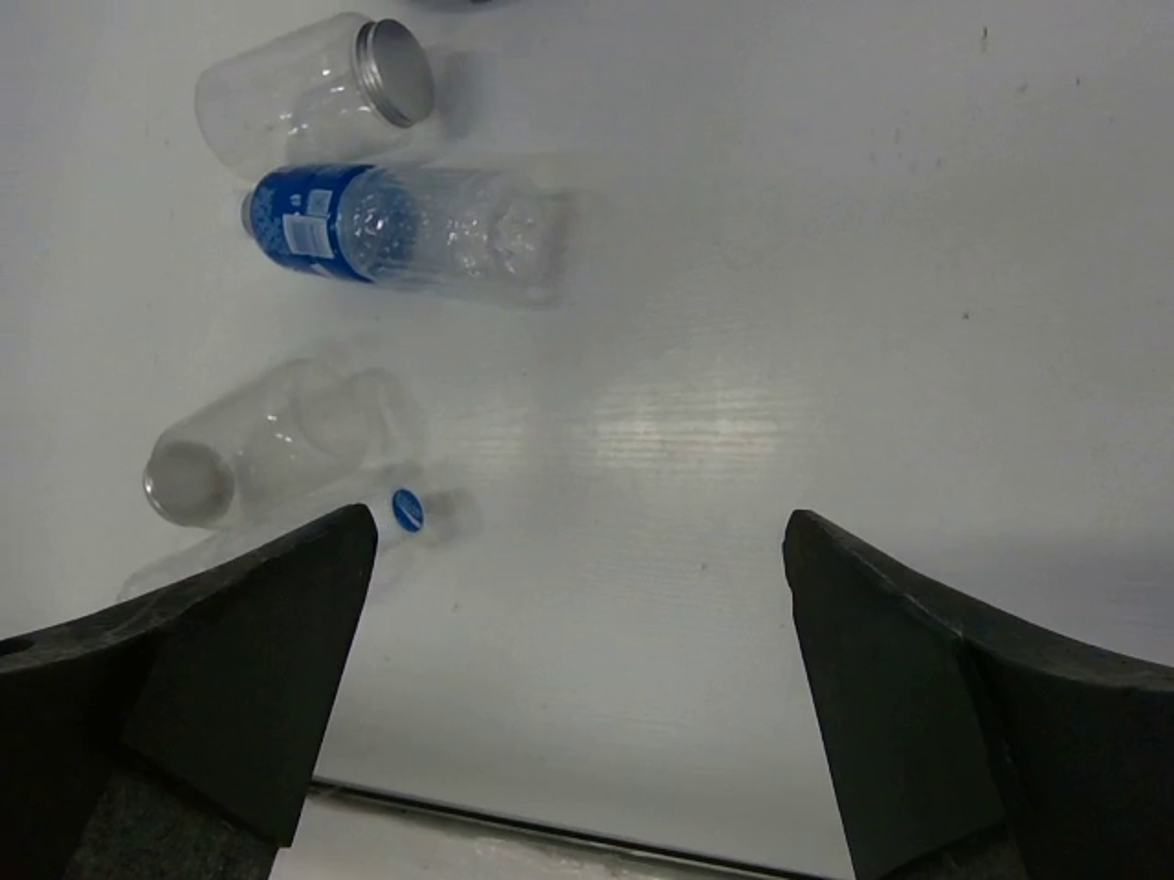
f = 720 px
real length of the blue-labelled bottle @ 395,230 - 183 mm
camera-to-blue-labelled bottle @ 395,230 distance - 389 mm
